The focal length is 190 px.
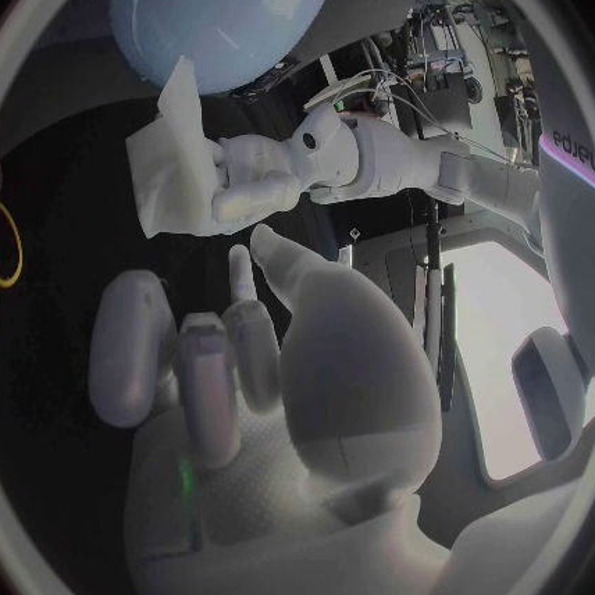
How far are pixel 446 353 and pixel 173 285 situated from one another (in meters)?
0.88

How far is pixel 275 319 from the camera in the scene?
113.2cm

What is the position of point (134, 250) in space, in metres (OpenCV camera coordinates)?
(-0.509, -0.117, 0.438)

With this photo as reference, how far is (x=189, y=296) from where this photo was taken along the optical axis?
63.1 cm

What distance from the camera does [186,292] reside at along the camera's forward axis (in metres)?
0.62

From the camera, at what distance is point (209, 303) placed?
0.71 metres

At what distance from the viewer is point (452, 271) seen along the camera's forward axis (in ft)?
1.58

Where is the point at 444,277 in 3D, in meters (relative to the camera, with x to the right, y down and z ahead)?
(0.481, -0.052, 0.507)

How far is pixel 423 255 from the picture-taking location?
218.1 cm

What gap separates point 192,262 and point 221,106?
2.786 feet

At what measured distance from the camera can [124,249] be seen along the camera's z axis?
1.337 feet

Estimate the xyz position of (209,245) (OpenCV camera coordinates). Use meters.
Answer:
(-0.382, -0.183, 0.744)

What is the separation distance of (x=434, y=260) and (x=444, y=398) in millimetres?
359

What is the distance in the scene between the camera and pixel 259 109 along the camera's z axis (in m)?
1.27

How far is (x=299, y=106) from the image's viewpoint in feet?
6.80

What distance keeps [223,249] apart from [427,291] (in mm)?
842
